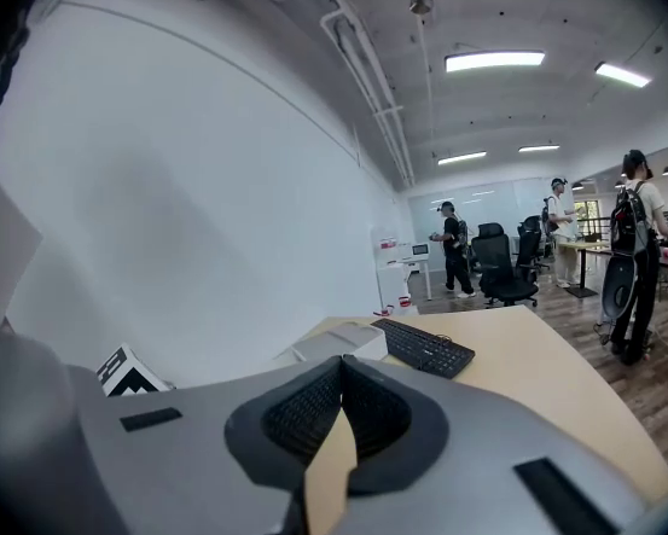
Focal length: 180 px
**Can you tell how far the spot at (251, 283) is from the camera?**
648 mm.

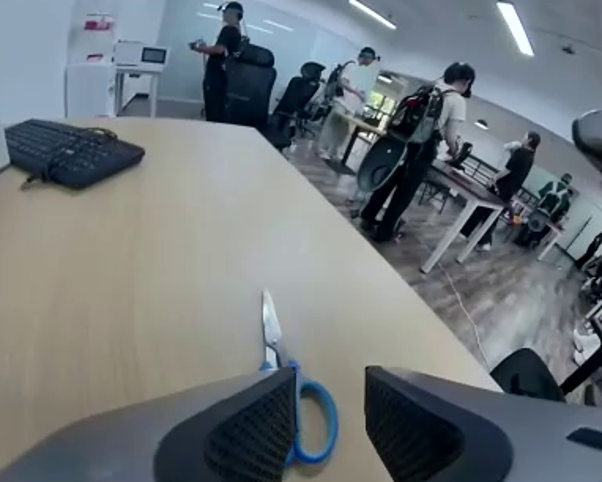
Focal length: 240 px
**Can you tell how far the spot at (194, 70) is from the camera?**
3808 mm.

